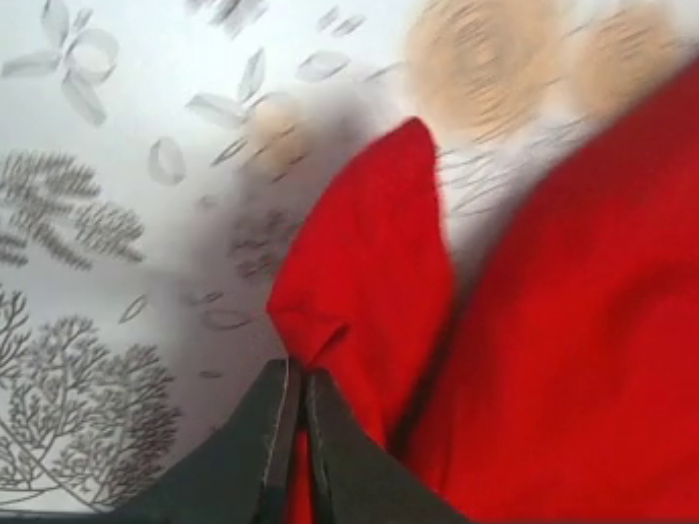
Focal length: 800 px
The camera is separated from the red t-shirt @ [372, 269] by 171 mm.
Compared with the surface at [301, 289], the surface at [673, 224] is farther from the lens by 54 mm.
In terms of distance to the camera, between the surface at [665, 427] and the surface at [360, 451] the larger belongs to the surface at [665, 427].
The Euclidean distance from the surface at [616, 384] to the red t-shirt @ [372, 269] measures 96 mm.
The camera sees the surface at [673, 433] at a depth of 252 mm.
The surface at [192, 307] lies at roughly 168 mm from the camera.
